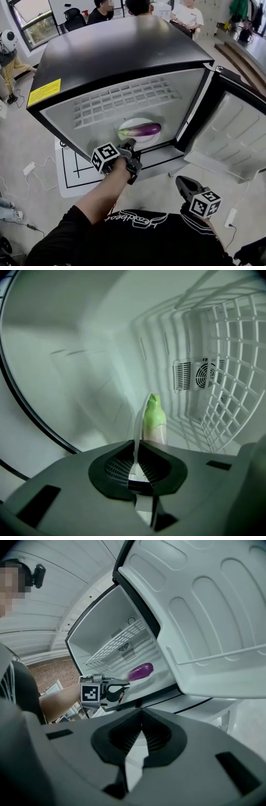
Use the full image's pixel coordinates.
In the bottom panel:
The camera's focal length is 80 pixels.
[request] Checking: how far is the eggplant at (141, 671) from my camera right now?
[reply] I'd estimate 31.0 cm.
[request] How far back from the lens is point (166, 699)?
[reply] Roughly 26.6 cm from the viewpoint.
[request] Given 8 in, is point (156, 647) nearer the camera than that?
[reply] no
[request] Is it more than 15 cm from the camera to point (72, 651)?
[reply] yes
